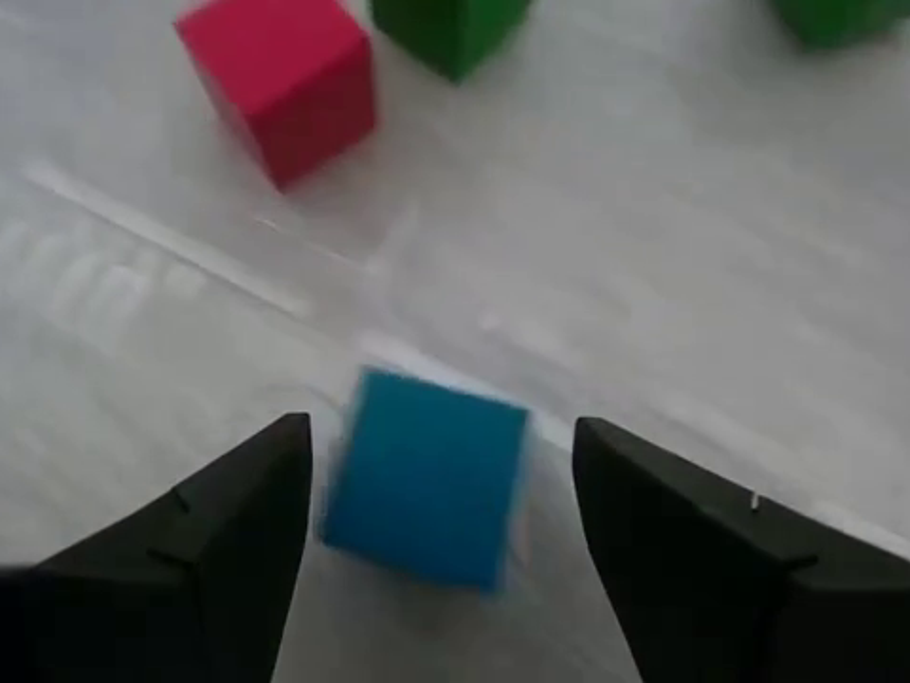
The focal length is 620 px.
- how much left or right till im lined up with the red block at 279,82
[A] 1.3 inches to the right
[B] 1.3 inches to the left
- [B]
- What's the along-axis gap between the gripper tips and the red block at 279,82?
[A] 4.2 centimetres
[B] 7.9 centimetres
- [A]
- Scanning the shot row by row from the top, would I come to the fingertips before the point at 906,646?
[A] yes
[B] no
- [A]
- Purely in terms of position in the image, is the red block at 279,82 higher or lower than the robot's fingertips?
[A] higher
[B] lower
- [A]
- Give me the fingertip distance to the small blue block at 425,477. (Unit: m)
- 0.009 metres
